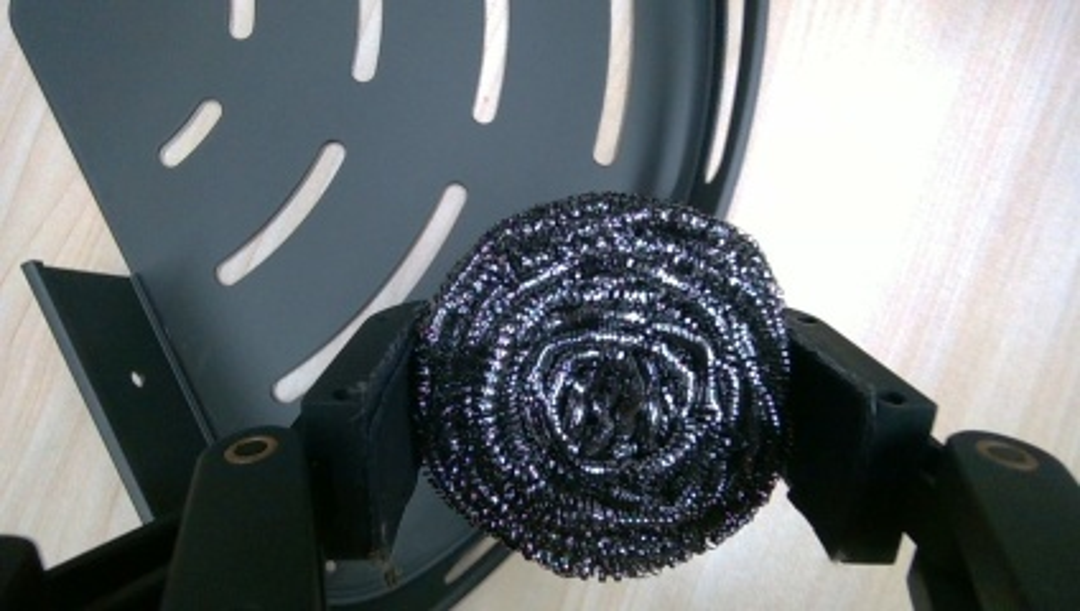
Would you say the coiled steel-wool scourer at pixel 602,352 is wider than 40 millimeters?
yes
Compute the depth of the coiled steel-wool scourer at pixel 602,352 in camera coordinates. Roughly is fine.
~0.08 meters
